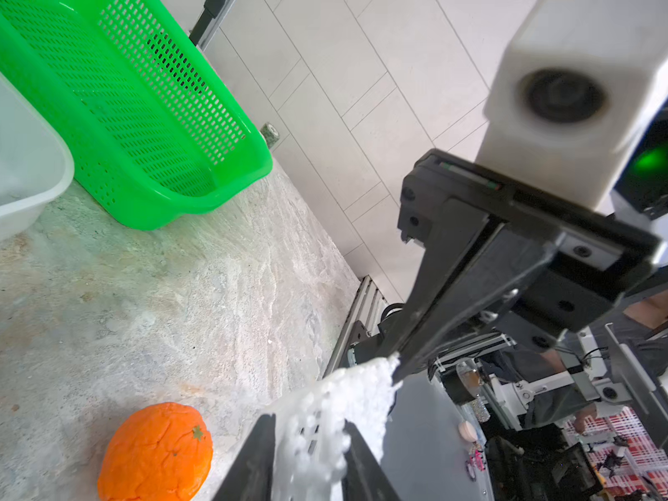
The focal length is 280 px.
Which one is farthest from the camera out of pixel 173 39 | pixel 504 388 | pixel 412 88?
pixel 504 388

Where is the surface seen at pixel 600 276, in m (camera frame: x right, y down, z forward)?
(0.118, 0.011, 0.136)

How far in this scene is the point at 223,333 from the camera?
313 millimetres

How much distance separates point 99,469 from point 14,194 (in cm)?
21.8

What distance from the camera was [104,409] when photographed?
194 millimetres

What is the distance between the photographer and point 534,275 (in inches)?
5.09

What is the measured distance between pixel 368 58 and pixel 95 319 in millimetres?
661

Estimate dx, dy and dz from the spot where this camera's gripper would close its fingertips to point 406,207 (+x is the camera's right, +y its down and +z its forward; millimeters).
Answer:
(50, -77, 76)

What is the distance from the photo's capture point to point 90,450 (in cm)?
17.7

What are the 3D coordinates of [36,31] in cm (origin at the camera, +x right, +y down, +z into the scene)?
(-34.1, -23.7, 30.2)

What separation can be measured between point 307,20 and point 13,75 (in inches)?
23.09

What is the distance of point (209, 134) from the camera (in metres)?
0.42

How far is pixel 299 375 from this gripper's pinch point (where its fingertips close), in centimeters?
30.9

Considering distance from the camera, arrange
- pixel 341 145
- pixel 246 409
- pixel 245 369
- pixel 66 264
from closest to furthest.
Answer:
pixel 66 264 < pixel 246 409 < pixel 245 369 < pixel 341 145

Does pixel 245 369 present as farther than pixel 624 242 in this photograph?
Yes

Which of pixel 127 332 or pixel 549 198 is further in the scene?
pixel 127 332

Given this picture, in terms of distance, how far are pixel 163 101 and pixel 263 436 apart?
19.27 inches

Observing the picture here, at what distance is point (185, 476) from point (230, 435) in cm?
10.4

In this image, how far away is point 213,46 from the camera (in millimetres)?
688

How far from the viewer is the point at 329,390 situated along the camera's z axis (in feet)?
0.29

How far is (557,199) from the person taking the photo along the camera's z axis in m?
0.14

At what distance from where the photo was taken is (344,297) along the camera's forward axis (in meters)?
0.60

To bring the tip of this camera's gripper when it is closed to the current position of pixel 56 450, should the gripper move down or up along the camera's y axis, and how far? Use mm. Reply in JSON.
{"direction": "down", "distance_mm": 70}

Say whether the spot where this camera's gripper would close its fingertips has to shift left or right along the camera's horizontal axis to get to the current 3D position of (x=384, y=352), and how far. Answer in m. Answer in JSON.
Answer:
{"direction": "right", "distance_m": 0.032}

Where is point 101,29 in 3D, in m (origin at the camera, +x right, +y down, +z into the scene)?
(-0.332, -0.295, 0.383)

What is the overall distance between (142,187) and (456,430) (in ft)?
2.75

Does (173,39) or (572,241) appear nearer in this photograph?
(572,241)
